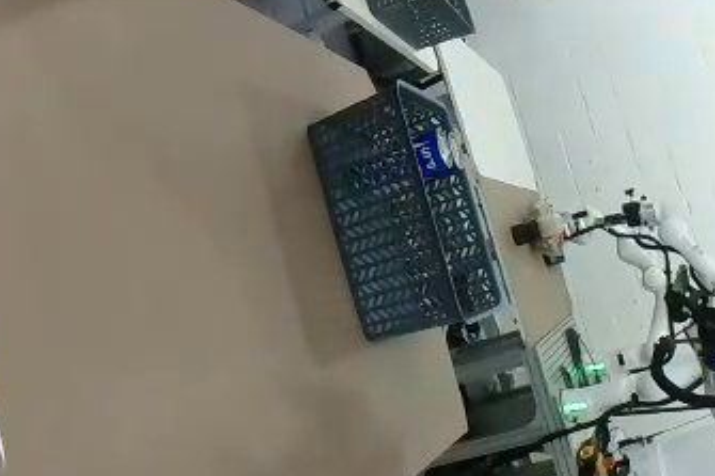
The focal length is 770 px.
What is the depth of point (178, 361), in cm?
56.6
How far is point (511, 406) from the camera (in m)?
2.814
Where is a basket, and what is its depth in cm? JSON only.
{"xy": [393, 180], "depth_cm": 85.1}
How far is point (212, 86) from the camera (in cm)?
70.1
